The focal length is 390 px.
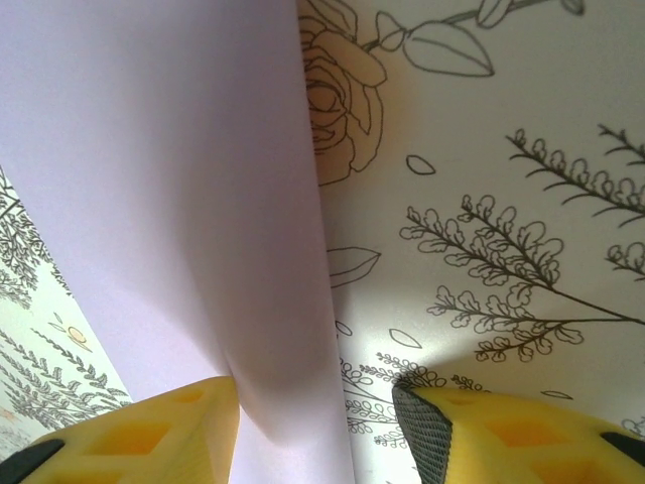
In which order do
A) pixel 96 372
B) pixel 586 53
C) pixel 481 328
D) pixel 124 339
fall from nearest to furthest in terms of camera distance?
pixel 586 53, pixel 481 328, pixel 124 339, pixel 96 372

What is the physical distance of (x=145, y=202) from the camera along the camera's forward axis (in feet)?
0.280

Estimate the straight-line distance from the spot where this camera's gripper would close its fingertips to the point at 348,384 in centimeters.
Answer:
0.5

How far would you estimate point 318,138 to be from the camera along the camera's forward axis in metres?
0.064

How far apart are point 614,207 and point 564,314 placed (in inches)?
0.78

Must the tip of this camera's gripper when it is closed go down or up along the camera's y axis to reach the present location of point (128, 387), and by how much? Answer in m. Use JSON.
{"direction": "down", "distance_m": 0.018}

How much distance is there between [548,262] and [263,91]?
0.169 feet

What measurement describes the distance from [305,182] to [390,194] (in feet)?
0.048

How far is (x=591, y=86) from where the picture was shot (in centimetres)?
4.7

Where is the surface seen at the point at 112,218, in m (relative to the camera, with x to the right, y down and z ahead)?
(-0.051, -0.006, 0.093)

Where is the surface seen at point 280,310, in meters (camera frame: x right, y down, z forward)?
(-0.009, 0.014, 0.084)

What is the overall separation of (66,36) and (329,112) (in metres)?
0.052

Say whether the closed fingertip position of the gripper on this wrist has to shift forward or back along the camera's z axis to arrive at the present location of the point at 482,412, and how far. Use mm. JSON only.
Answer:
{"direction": "back", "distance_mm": 23}

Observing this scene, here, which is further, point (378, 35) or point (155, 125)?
point (155, 125)

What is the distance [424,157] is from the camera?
5.9cm

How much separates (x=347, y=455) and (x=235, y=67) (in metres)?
0.103

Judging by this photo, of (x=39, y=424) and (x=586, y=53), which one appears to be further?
(x=39, y=424)

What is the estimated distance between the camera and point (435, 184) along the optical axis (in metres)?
0.061

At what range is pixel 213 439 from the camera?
0.238ft

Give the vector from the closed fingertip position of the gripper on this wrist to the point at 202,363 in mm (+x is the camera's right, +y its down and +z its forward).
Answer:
(-36, -2, 16)

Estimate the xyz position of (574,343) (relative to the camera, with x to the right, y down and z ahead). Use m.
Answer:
(0.042, 0.017, 0.066)

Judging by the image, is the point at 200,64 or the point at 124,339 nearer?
the point at 200,64

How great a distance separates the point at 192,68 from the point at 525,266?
6.2cm

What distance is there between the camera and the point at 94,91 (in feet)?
0.246

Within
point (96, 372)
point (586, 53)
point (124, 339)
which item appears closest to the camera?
point (586, 53)

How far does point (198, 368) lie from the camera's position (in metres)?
0.112

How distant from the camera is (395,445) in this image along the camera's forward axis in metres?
0.100
